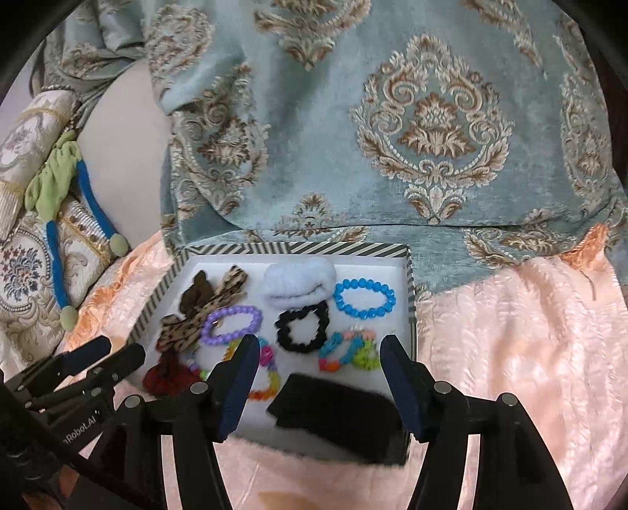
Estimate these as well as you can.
I need to know if the spot at column 365, row 300 is closer than 60 cm to the camera. True or false? true
I need to know if the spot at column 171, row 266 is closer than 71 cm to the camera. True or false? true
I need to know if the spot at column 452, row 117 is closer than 43 cm to the camera. True or false? true
I need to know if the spot at column 430, row 255 is closer than 60 cm to the camera. True or false? true
I need to know if the spot at column 354, row 218 is closer than 20 cm to the camera. True or false? false
